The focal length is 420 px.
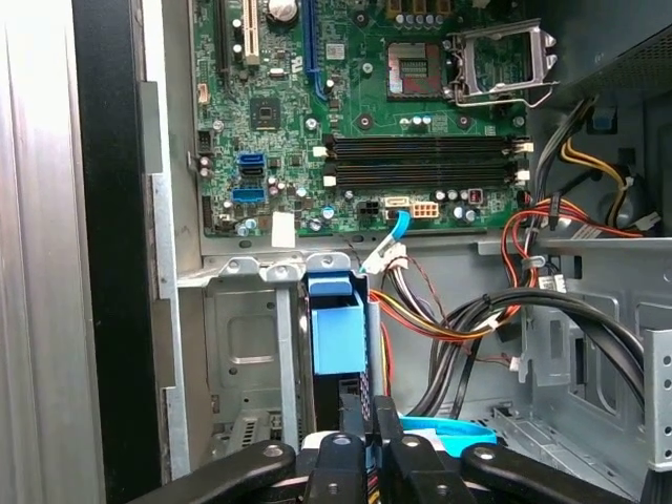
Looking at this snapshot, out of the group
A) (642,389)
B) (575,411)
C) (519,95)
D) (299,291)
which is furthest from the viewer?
(519,95)

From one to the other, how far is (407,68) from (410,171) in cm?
7.8

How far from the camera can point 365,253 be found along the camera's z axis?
0.321 m

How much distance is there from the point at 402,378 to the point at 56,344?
0.267 m

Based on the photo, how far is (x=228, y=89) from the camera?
0.973 ft

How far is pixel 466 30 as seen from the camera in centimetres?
30.7

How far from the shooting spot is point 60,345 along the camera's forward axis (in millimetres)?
309

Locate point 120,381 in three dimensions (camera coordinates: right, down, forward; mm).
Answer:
(-75, 43, 143)

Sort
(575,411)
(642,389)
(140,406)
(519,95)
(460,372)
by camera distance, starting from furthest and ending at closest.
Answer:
(460,372)
(519,95)
(575,411)
(642,389)
(140,406)

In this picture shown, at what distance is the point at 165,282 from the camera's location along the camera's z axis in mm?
150

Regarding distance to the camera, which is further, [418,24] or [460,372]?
[460,372]

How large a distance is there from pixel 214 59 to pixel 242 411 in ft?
0.858

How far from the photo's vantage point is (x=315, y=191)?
30.4 centimetres

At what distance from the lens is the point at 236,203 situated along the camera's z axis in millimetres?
299

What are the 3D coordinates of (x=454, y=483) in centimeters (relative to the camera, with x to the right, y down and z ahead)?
(2.6, 4.9, 8.9)

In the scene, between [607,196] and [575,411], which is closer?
[575,411]

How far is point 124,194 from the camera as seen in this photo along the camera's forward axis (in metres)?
0.142

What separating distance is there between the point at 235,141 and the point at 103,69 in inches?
6.27

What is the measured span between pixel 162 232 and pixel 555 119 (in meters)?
0.317

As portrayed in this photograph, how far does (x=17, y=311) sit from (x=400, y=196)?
0.297 meters

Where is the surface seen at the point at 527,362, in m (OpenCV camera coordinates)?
(0.131, 0.072, 0.282)

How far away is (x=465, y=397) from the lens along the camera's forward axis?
0.339 meters

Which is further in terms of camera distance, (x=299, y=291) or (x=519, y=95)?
(x=519, y=95)
